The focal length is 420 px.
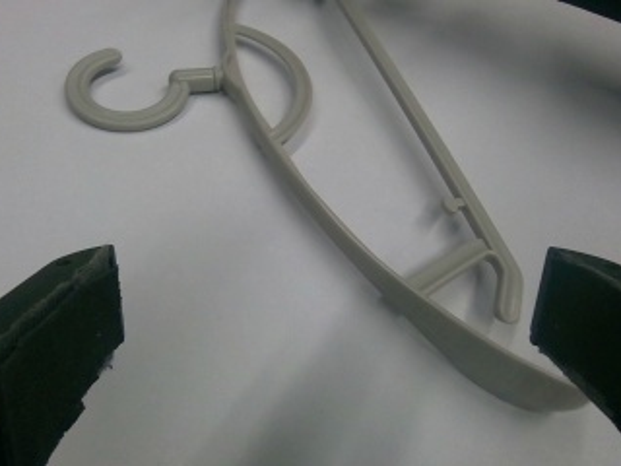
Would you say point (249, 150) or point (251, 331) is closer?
point (251, 331)

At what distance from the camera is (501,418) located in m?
0.165

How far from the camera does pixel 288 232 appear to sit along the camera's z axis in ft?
0.655

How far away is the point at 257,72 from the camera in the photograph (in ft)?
0.892

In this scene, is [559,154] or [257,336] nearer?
[257,336]

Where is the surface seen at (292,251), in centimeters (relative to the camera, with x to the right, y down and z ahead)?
(-0.9, 0.8, 19.4)

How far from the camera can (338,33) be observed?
31.9cm

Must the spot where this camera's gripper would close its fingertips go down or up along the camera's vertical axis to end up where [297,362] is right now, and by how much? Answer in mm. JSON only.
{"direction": "down", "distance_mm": 43}

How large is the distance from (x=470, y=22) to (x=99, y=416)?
387mm

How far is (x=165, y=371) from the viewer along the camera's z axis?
5.98 inches

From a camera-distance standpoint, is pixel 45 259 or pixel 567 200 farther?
pixel 567 200

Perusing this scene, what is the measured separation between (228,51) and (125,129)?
94 mm

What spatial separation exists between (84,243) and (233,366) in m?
0.085

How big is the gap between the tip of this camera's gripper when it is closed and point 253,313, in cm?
6.9

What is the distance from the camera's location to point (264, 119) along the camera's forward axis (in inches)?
9.68

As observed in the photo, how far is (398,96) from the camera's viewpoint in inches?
10.61

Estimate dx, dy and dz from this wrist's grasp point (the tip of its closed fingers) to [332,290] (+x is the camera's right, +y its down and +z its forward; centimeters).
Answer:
(0.6, 1.8, 7.2)

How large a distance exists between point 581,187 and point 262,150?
0.615ft

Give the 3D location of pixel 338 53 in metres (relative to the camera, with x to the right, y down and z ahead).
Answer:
(0.020, -0.129, 0.303)

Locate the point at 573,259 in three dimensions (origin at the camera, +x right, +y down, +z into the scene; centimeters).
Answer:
(5.1, 0.5, 8.4)

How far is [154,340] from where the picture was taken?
0.158 m

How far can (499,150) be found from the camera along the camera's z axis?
0.865ft

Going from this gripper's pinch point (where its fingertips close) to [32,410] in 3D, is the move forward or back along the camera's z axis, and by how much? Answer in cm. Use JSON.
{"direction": "back", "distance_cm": 5.5}

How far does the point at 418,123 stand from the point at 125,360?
0.662 feet

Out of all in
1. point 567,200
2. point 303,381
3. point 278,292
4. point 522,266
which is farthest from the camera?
point 567,200

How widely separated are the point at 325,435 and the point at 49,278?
0.113 m

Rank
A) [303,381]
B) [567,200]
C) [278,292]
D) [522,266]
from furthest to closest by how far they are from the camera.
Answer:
[567,200]
[522,266]
[278,292]
[303,381]
